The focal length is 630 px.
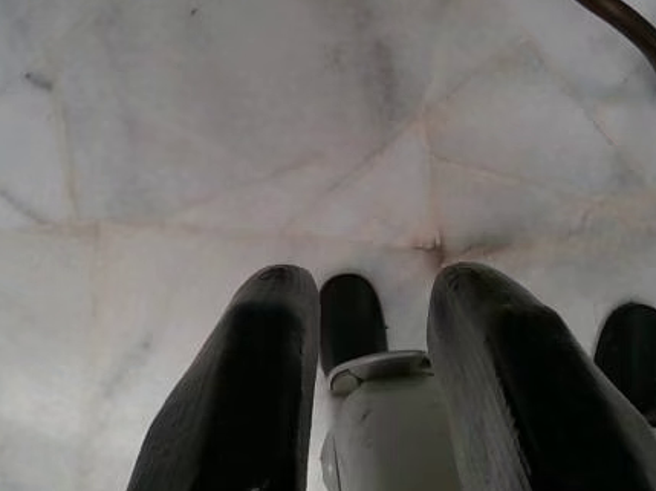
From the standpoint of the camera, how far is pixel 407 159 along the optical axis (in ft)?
2.135

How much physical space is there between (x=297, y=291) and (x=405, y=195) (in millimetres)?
568

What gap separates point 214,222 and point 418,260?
0.710ft

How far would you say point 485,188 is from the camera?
25.61 inches

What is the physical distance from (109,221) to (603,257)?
52.1cm

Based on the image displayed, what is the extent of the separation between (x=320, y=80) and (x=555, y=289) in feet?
1.088

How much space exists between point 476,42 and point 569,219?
21.2 centimetres

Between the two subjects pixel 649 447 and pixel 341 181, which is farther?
pixel 341 181

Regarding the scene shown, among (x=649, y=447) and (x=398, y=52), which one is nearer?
(x=649, y=447)

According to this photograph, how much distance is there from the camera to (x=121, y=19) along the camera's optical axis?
2.148ft

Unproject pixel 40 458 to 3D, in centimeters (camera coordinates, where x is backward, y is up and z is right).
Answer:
(-64.8, -22.4, -30.2)

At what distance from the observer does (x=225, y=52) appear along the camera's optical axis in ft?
2.145

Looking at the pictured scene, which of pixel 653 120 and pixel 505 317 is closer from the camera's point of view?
pixel 505 317

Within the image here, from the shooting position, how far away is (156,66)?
2.143ft

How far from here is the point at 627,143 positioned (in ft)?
2.139

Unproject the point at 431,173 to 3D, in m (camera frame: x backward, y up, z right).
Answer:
(-0.650, 0.075, 0.109)

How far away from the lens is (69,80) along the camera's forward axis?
653mm

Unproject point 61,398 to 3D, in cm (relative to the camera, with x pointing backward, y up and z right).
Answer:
(-64.8, -16.1, -27.9)

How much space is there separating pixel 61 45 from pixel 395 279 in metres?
0.432

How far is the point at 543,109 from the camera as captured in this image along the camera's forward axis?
2.140 feet

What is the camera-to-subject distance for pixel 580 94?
2.142ft
